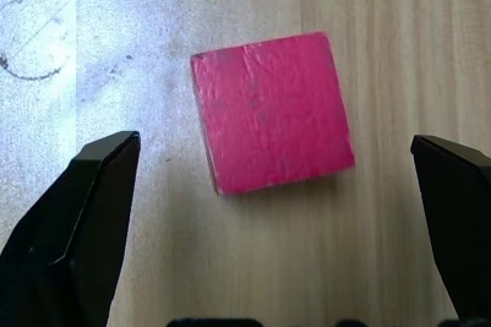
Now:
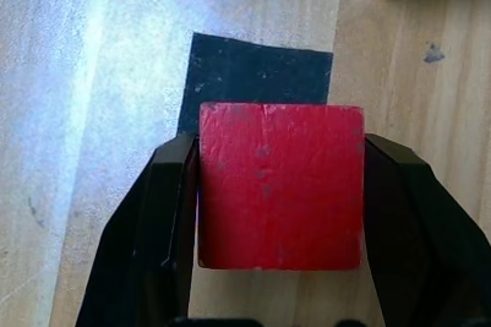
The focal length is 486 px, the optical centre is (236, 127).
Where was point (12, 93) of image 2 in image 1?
out of view
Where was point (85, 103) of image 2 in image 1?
out of view
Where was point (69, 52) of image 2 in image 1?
out of view
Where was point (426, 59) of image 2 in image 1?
out of view
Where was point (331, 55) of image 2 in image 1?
out of view
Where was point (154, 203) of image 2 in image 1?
on the gripper
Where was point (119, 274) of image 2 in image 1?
on the gripper
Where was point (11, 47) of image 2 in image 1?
out of view
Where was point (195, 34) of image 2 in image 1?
out of view
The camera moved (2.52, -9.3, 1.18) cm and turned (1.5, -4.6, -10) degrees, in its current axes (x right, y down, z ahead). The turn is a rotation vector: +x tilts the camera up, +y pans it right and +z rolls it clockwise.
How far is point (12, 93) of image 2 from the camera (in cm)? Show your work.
In image 1: out of view, so can't triangulate
Depth by eye ~ 16.7 cm
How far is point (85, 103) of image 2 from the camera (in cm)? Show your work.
In image 1: out of view, so can't triangulate
Depth by eye ~ 16.6 cm
